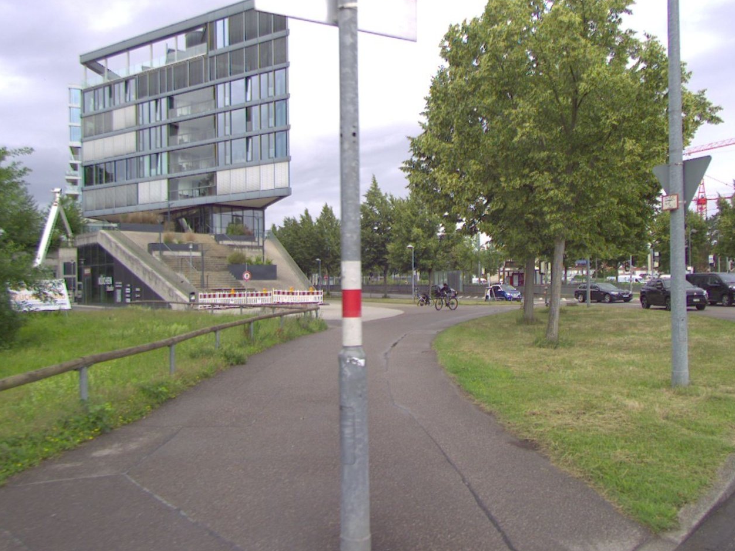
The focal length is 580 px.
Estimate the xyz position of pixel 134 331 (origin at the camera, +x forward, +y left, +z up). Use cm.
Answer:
(1871, 753, -174)

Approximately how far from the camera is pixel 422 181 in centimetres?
2072

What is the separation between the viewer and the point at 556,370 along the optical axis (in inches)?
396

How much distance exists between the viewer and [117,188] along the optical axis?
67670 millimetres

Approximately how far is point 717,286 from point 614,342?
78.0 feet

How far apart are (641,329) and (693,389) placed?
1046 cm

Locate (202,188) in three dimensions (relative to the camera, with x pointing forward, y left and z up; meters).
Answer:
(66.06, 18.82, 9.55)

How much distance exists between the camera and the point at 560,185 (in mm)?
13202

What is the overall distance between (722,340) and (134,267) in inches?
1591

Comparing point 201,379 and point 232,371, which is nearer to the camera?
point 201,379

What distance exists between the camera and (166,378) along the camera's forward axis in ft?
26.0

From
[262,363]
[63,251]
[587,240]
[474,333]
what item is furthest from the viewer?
[63,251]

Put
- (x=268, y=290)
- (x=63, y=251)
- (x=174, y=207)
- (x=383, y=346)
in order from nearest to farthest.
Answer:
(x=383, y=346)
(x=268, y=290)
(x=174, y=207)
(x=63, y=251)

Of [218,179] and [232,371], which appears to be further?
[218,179]

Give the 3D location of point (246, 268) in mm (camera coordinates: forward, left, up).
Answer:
(45845, 9562, 558)

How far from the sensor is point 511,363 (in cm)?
1079

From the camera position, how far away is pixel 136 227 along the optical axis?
52.7 metres

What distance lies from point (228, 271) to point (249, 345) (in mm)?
33240

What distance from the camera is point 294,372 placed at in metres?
9.97

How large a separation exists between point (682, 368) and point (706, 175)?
11.0 ft

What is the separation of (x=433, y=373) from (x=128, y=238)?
151ft

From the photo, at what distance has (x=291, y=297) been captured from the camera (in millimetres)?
41804

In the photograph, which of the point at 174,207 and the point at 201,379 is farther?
the point at 174,207
